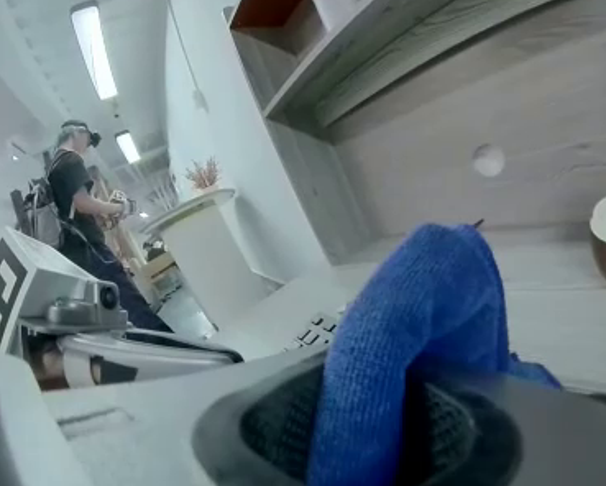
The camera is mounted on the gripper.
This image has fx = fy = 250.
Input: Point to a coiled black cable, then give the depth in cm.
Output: not in frame
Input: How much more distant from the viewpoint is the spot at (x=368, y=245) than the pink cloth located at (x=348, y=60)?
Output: pink cloth not found
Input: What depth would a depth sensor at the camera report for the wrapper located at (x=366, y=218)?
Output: not in frame
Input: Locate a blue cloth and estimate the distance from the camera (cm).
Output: (x=413, y=332), 7.6cm
